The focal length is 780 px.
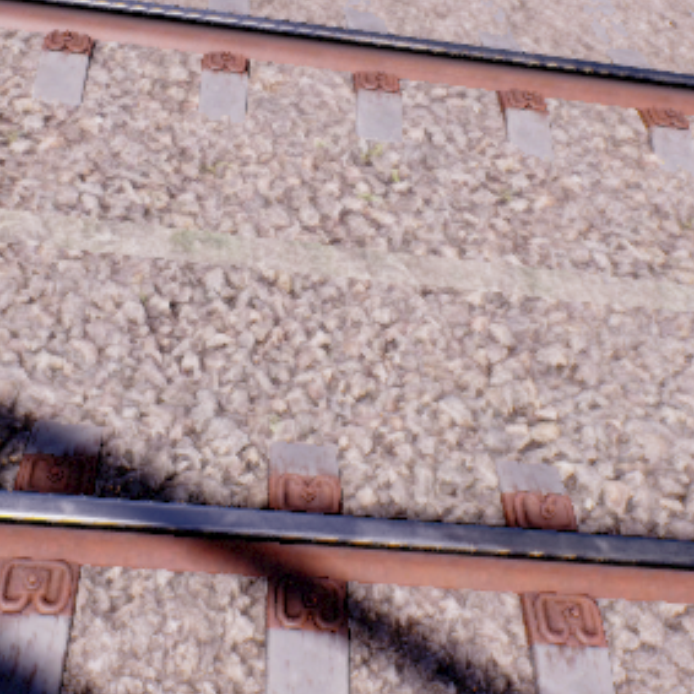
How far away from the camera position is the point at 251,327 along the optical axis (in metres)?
3.04

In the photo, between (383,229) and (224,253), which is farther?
(383,229)

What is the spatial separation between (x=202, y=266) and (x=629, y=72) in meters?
2.49

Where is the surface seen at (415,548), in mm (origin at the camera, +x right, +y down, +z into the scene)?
(182, 547, 2470)

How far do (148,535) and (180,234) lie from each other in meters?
1.38

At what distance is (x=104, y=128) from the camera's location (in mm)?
3370

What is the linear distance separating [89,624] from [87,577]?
121mm

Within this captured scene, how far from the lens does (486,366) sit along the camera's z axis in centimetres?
320

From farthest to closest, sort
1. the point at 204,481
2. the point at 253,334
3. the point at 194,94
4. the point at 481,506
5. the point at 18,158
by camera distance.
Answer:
the point at 194,94 → the point at 18,158 → the point at 253,334 → the point at 481,506 → the point at 204,481

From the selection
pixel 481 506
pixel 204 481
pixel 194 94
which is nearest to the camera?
pixel 204 481

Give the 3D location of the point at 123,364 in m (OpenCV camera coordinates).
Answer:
(-0.80, 0.05, 2.79)

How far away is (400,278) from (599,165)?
131cm

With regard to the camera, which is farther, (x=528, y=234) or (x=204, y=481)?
(x=528, y=234)

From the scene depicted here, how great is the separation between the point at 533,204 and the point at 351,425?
1.58 meters

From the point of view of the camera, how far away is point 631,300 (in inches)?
146

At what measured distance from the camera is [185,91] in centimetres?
356

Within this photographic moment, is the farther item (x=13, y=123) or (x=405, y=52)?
(x=405, y=52)

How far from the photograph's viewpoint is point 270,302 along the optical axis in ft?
10.3

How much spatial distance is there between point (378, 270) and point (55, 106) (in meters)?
1.66

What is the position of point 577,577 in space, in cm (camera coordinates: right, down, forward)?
(69, 66, 270)

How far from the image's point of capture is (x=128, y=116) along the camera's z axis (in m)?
3.43

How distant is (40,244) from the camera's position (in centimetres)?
311

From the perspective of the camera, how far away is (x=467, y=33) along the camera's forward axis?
434cm
